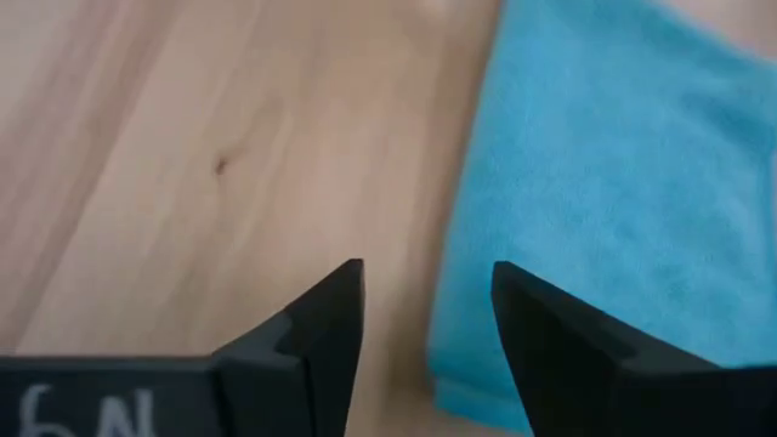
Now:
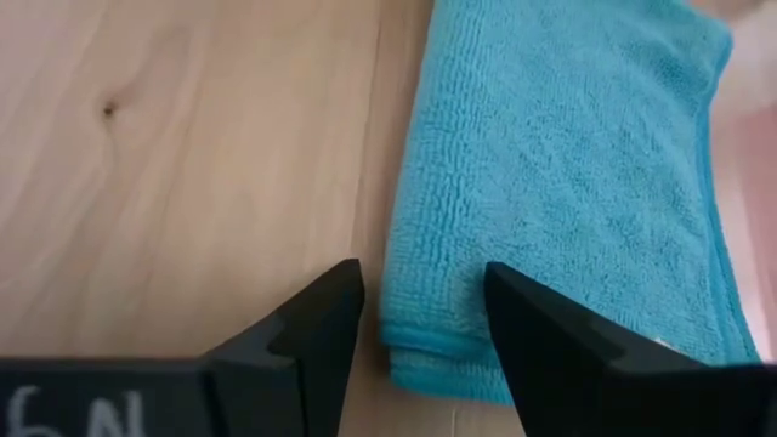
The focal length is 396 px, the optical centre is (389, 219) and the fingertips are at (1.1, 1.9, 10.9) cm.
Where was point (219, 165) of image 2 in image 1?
[300, 212]
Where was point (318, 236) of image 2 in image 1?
[378, 270]
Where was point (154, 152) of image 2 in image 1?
[252, 200]
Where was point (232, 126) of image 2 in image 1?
[312, 183]
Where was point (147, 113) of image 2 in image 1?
[249, 168]
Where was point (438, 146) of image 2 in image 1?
[486, 196]
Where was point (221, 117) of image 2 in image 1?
[304, 175]
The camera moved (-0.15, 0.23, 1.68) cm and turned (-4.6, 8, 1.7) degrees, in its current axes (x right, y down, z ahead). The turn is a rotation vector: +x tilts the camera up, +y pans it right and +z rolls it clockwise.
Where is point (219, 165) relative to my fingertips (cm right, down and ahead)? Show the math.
Same point in image 1: (300, 212)
Lens distortion: small
Without the rotation = (300, 212) rotated by (4.6, -8, -1.7) degrees = (238, 183)
Parallax in x = 238 - 219 = 19 px
Pixels from centre = 238 - 389 = -151 px
Depth = (focal length × move right - pixels from centre × move ahead) / parallax = (396 × (-0.15) - (-151) × 1.68) / 19 = (-59.4 - (-253.68)) / 19 = 194.28 / 19 = 10.2 cm
Right of the camera = (x - centre x) × depth / focal length = (219 - 389) × 10.2 / 396 = -4.4 cm
Down from the camera = (y - centre y) × depth / focal length = (165 - 219) × 10.2 / 396 = -1.4 cm
From the fingertips = (right, down, depth) - fingertips = (-4.4, -1.4, 10.2) - (1.1, 1.9, 10.9) = (-5.5, -3.3, -0.7) cm
Between the fingers? no
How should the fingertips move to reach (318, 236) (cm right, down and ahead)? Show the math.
Same point in image 1: (378, 270)
Lens distortion: small
Without the rotation = (378, 270) rotated by (4.6, -8, -1.7) degrees = (323, 239)
Parallax in x = 323 - 318 = 5 px, too small to triangulate
Depth by eye ≈ 10.3 cm
Right of the camera = (x - centre x) × depth / focal length = (318 - 389) × 10.3 / 396 = -1.8 cm
Down from the camera = (y - centre y) × depth / focal length = (236 - 219) × 10.3 / 396 = 0.4 cm
From the fingertips = (right, down, depth) - fingertips = (-1.8, 0.4, 10.3) - (1.1, 1.9, 10.9) = (-2.9, -1.5, -0.6) cm
Between the fingers? maybe
